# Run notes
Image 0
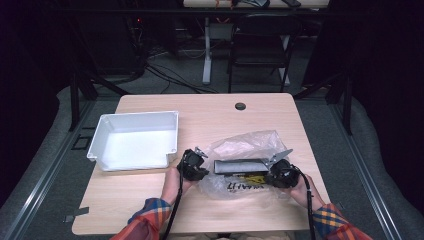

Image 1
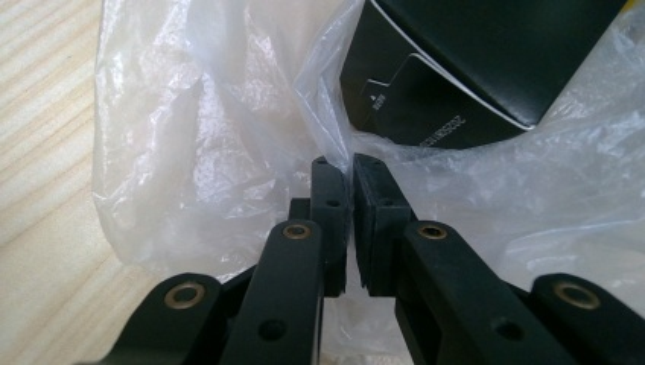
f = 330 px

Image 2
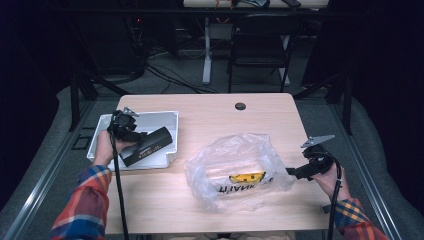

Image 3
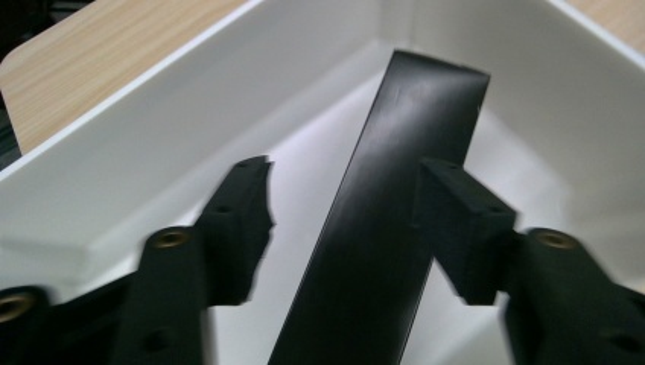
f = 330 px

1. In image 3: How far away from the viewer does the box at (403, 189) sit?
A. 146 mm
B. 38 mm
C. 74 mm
A.
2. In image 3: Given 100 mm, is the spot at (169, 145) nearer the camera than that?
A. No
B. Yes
A.
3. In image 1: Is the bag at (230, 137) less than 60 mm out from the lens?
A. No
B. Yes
A.
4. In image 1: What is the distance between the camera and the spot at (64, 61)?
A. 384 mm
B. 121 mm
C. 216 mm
B.
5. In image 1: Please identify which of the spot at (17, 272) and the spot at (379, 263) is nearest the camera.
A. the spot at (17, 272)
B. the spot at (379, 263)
B.
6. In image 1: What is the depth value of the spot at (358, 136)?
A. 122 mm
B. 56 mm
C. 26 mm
A.
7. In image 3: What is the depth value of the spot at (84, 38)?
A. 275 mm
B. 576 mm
A.
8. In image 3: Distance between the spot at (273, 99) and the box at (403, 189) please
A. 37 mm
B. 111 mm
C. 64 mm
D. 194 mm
B.
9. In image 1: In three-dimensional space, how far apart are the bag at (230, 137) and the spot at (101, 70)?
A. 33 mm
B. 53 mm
B.
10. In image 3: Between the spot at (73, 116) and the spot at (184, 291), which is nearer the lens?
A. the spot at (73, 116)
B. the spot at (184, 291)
B.
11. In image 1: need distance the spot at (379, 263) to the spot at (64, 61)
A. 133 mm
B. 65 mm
A.
